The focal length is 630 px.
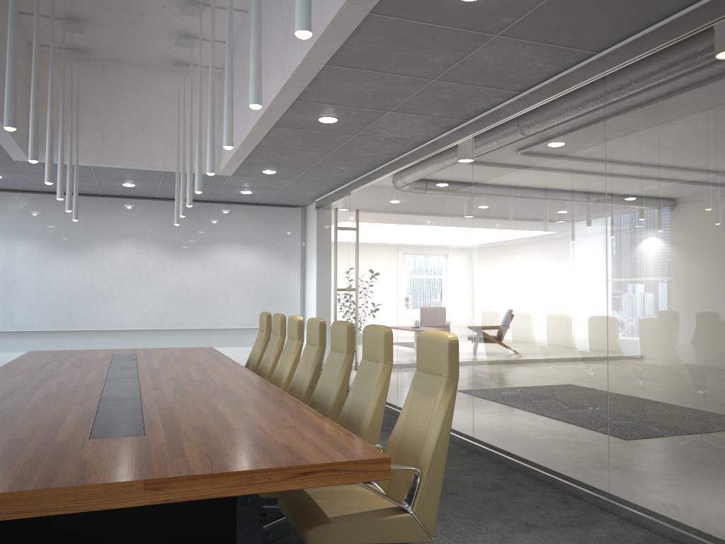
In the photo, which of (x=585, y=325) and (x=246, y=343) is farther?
(x=246, y=343)

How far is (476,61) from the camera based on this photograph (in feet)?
16.5

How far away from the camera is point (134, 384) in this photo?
5.03 metres

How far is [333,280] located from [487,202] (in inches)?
206

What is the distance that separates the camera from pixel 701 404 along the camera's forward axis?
400 cm

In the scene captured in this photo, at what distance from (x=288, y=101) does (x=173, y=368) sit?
9.32ft

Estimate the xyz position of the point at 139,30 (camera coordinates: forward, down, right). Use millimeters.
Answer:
(8018, -3079, -2843)

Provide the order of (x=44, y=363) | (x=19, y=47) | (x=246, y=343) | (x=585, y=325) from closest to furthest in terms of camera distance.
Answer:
(x=585, y=325)
(x=44, y=363)
(x=19, y=47)
(x=246, y=343)

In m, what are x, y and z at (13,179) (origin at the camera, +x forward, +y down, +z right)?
(10.28, -1.51, -5.71)

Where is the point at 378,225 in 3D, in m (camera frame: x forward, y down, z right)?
(9.26, -0.68, 0.23)

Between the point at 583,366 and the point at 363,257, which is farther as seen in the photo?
the point at 363,257

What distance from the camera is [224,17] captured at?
7.62m

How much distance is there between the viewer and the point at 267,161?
8.84m

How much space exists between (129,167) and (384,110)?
15.1 ft

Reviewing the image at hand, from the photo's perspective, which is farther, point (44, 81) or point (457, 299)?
point (44, 81)

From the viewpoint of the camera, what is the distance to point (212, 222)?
12.4 meters

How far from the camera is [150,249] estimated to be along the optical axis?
12014mm

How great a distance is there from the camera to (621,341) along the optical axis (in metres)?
4.66

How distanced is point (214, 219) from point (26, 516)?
1048 cm

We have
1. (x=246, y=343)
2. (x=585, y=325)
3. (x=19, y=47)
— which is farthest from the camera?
(x=246, y=343)

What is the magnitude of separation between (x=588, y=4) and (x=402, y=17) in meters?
1.21

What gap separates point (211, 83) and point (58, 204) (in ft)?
24.8

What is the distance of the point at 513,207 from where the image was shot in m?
6.00
